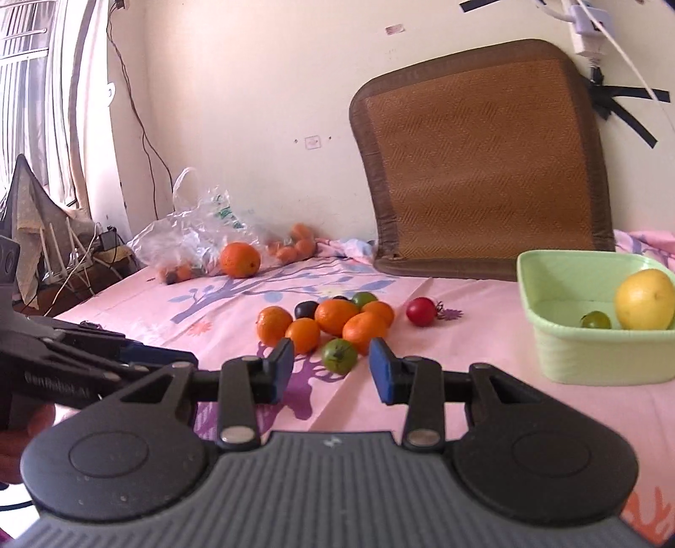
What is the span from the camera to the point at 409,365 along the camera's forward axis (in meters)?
0.095

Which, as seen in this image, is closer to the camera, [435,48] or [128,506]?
[128,506]

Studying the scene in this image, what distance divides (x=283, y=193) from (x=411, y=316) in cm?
43.3

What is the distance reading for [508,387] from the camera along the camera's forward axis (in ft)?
0.237

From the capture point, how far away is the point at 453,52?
1.190 feet

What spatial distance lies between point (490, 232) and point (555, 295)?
6.96 inches

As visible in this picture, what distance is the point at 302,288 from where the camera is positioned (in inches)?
17.03

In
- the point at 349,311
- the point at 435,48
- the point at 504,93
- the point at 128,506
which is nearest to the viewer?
the point at 128,506

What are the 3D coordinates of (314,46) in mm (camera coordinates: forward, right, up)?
(470, -27, 411)

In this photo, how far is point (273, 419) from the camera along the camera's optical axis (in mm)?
197

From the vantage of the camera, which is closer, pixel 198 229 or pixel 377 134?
pixel 377 134

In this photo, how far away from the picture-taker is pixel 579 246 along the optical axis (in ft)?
1.112

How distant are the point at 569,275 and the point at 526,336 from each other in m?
0.098

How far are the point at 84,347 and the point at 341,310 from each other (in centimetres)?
21.4

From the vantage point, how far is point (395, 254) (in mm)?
510

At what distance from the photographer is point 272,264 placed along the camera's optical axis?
0.562 m

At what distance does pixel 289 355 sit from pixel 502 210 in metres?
0.406

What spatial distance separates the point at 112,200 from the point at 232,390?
1.002m

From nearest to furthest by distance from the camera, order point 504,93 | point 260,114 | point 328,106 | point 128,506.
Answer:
1. point 128,506
2. point 504,93
3. point 328,106
4. point 260,114

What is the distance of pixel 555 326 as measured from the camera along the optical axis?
147 mm

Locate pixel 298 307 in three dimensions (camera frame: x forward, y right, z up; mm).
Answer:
(322, -32, -38)

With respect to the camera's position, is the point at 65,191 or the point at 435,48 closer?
the point at 435,48

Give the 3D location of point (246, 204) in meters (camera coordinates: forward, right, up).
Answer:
(0.694, -0.189, 0.152)
